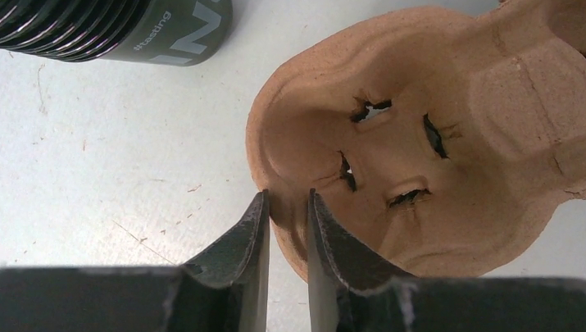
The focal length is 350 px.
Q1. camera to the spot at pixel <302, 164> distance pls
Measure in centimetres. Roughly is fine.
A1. Its depth is about 16 centimetres.

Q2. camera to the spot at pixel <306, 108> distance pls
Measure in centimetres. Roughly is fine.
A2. Its depth is about 15 centimetres.

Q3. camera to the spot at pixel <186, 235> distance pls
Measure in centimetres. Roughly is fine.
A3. Its depth is about 25 centimetres.

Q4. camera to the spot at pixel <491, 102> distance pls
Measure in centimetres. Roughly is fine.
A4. Its depth is about 12 centimetres.

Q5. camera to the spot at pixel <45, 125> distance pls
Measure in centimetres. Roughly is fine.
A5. Its depth is about 29 centimetres.

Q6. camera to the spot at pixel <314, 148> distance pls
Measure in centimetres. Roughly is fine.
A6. Its depth is about 17 centimetres.

